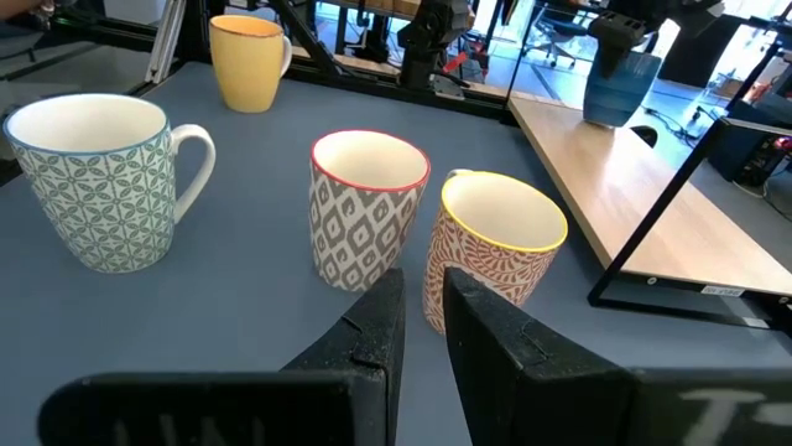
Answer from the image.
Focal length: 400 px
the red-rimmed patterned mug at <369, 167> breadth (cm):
7.2
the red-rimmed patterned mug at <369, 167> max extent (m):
0.122
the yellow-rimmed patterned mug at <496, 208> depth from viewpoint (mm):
281
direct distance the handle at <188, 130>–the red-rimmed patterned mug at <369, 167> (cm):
12.7
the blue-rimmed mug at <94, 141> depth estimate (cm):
27.0
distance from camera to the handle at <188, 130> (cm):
27.4
